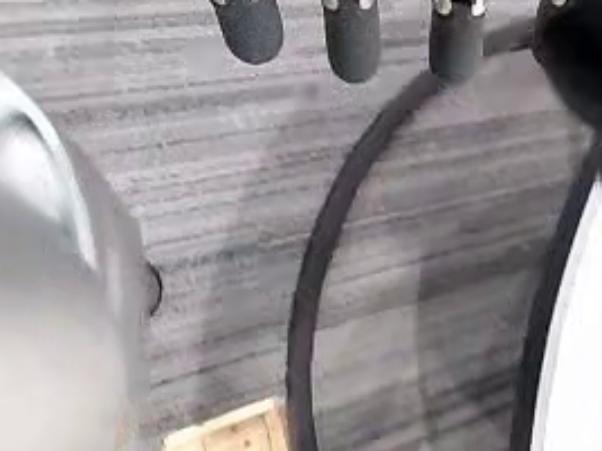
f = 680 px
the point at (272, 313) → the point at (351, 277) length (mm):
79
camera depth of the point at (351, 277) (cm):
63
